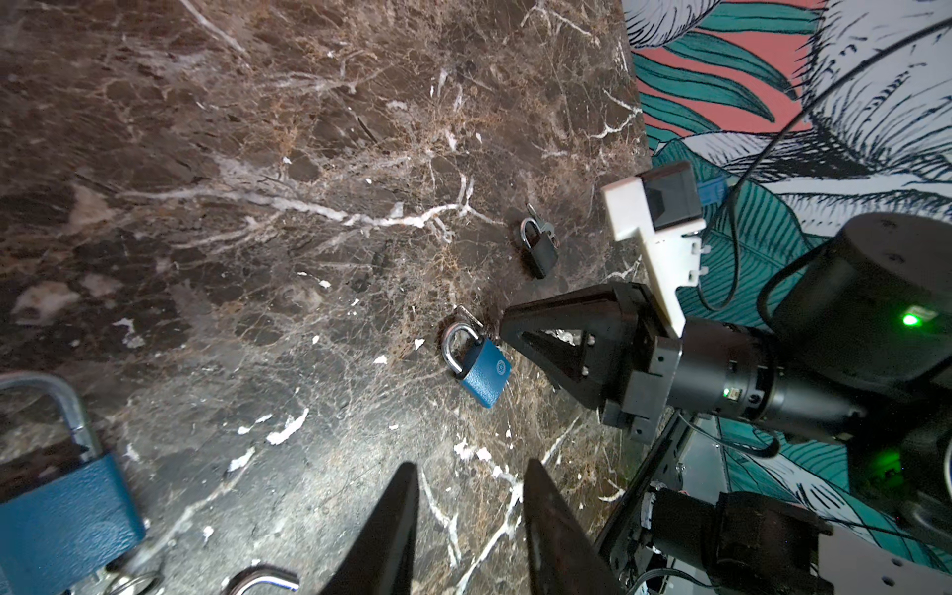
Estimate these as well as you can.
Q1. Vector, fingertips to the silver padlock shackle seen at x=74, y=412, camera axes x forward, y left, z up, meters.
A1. (0.029, 0.144, 0.007)

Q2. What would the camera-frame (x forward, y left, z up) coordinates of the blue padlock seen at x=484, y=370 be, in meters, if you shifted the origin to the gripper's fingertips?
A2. (0.146, -0.014, -0.005)

